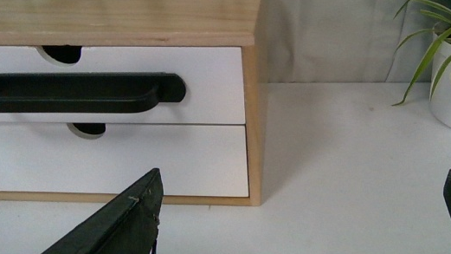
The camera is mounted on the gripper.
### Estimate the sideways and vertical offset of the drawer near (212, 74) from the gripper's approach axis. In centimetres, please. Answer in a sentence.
Aligning the claw with the drawer near (212, 74) in the gripper's own frame takes 5.7 cm to the left and 6.0 cm down.

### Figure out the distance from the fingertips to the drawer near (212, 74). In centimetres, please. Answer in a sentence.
The drawer near (212, 74) lies roughly 21.0 cm from the fingertips.

